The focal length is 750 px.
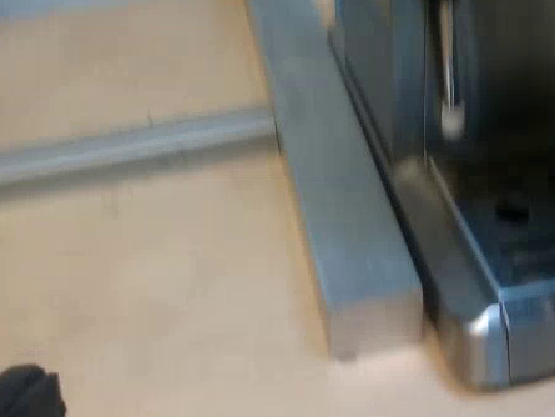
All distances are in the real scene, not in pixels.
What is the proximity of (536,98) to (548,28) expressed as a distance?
4.3 cm

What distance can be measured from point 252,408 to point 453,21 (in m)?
0.223

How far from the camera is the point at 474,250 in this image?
38.3cm

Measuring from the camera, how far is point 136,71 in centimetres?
64.4

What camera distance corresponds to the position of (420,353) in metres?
0.407

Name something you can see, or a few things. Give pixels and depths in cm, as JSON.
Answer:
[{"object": "pale wooden table", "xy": [114, 291], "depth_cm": 46.7}, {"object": "long grey square aluminium bar", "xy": [326, 191], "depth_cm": 43.9}, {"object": "steel-sided espresso machine", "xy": [513, 104], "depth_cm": 42.9}]

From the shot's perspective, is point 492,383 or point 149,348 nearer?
point 492,383

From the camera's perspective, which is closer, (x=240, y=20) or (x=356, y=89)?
(x=356, y=89)

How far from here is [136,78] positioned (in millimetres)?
637

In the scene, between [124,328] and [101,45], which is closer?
[124,328]

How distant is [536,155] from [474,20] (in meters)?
0.090

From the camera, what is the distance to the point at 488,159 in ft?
1.418

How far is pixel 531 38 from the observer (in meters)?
0.405

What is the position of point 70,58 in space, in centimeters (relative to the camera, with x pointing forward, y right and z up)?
(67.0, -17.9, 13.0)

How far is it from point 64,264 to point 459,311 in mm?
258

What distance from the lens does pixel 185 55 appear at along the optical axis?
2.146 ft

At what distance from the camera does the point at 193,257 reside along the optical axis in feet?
1.576

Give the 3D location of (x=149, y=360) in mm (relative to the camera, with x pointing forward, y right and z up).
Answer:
(426, -72, -85)
